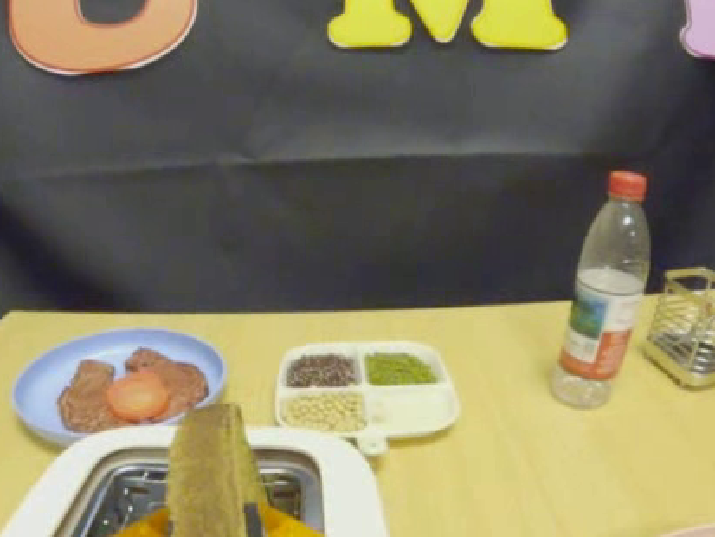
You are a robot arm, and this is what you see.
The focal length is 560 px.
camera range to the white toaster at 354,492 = 17.5 cm
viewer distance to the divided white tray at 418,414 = 46.1 cm
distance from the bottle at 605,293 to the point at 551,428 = 13.9 cm
